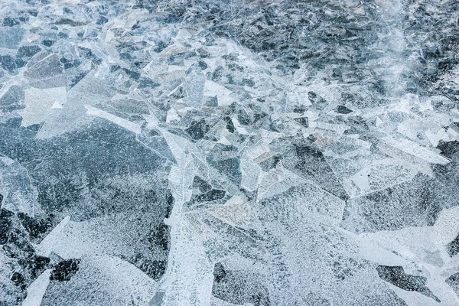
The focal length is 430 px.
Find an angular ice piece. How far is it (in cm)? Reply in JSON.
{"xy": [76, 106], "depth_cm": 210.4}
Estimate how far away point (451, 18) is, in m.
2.504
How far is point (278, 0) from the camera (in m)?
2.793
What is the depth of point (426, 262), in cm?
156.5
